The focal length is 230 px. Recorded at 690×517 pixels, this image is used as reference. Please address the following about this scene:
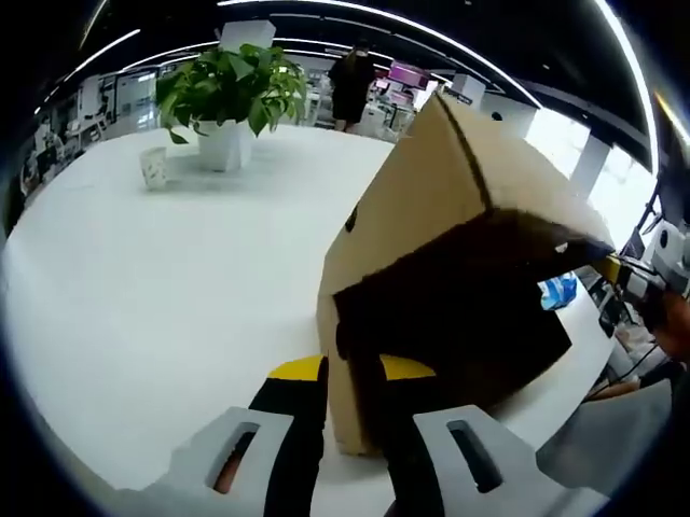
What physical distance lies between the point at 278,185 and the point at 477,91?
7158 millimetres

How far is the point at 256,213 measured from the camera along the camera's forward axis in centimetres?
35.3

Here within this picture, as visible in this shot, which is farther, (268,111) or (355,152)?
(355,152)

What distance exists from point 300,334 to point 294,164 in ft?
1.512

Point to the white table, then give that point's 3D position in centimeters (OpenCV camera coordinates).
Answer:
(162, 291), at (-23.4, 4.3, 20.2)

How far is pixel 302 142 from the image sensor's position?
0.696 meters

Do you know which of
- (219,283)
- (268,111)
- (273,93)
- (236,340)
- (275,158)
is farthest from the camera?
(275,158)

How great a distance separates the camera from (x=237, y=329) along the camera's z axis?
0.207 metres

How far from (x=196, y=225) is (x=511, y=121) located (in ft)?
22.176

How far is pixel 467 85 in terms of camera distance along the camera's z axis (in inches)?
174.02

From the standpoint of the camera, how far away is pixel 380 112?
103.93 inches

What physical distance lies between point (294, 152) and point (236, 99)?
304 mm

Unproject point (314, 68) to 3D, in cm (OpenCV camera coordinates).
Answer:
(-99.8, -476.3, 425.1)

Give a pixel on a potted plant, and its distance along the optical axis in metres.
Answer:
[230, 92], 0.287 metres

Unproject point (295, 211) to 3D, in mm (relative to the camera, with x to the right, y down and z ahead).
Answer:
(-100, -77, 382)

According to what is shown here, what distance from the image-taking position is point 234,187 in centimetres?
39.8

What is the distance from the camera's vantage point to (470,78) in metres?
4.237

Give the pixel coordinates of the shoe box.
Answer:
[453,270]

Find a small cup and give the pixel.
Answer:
(154, 167)

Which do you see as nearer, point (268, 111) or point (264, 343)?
point (264, 343)

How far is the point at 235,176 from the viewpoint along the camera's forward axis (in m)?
0.436
